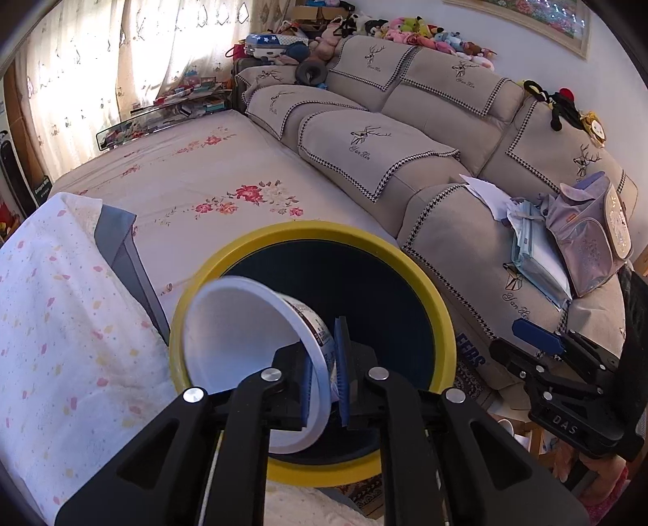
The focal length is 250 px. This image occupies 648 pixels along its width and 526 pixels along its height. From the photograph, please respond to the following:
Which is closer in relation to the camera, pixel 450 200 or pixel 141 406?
pixel 141 406

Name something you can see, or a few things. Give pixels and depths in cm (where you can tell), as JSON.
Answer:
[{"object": "bin", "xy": [440, 320], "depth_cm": 20.3}, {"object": "table", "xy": [61, 324]}, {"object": "bowl", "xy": [243, 344], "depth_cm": 12.8}]

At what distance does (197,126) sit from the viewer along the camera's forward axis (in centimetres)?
154.0

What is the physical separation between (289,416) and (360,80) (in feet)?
6.141

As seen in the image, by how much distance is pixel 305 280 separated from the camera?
27.6 cm

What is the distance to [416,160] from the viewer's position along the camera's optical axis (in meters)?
0.834

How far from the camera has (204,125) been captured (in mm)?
1558

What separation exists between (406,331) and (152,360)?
237 millimetres

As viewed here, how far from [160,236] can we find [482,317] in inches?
46.41

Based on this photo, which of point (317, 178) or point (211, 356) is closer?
point (211, 356)

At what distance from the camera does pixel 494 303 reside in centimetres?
60.5

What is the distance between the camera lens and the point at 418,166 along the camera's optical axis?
824 millimetres

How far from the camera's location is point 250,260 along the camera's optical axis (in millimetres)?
237

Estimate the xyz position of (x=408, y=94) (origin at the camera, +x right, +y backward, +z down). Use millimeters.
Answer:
(508, -1160, -1020)

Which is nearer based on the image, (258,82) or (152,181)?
(152,181)

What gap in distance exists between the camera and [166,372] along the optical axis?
0.157 m

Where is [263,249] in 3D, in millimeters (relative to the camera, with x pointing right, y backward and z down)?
(-58, -243, -17)

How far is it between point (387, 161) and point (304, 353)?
0.884 metres
